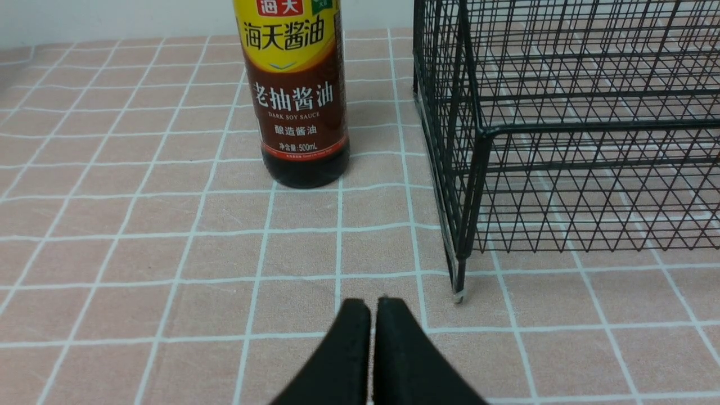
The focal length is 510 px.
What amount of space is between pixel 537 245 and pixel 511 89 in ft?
0.62

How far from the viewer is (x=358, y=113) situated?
17.18 inches

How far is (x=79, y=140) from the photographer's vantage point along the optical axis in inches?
16.61

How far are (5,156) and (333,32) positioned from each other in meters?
0.30

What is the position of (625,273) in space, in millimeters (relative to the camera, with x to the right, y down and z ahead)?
(153, 38, 297)

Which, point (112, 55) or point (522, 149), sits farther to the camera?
point (112, 55)

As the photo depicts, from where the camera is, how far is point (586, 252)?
12.20 inches

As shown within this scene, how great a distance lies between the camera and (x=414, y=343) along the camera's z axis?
0.303ft

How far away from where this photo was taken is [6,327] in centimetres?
28.6

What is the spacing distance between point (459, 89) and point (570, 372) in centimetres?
15.1

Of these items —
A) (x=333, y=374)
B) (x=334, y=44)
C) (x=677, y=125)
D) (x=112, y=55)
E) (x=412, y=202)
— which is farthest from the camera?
(x=112, y=55)

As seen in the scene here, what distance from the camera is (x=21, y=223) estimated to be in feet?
1.15

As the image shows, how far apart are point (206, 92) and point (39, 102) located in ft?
0.51

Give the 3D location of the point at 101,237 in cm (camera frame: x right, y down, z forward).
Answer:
(-17.2, 1.9, 33.8)

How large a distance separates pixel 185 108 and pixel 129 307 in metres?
0.22

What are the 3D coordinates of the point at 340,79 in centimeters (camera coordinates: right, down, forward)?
(-1.4, -8.4, 32.8)

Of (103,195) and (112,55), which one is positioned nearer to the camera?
(103,195)

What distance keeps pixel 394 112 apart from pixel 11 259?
29.8 centimetres

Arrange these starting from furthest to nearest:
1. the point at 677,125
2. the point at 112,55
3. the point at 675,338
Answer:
1. the point at 112,55
2. the point at 675,338
3. the point at 677,125

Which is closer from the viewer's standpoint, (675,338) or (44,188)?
(675,338)

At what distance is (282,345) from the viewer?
0.891ft

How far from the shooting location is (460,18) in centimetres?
23.1

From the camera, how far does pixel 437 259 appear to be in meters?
0.31
